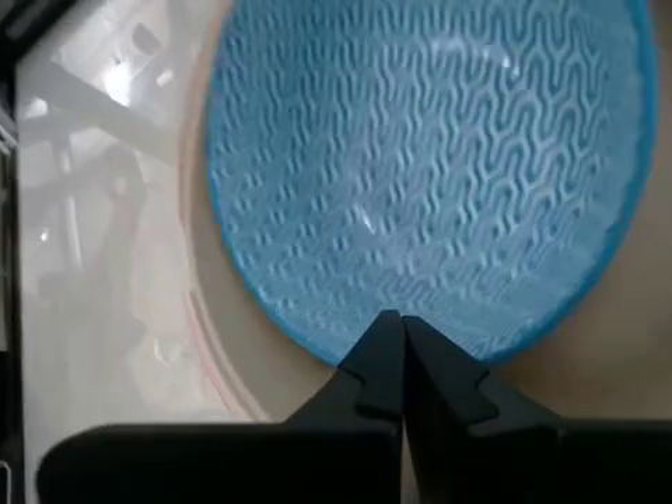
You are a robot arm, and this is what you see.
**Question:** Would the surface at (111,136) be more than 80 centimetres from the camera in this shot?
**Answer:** no

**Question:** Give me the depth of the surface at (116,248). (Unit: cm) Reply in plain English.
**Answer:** About 38.9 centimetres from the camera.

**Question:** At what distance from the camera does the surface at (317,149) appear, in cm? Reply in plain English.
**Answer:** 17.2 centimetres.

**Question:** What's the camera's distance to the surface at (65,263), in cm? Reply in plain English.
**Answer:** The depth is 42.5 centimetres.

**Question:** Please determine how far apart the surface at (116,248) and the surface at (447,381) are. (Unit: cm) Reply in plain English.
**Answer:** Somewhere around 37.8 centimetres.

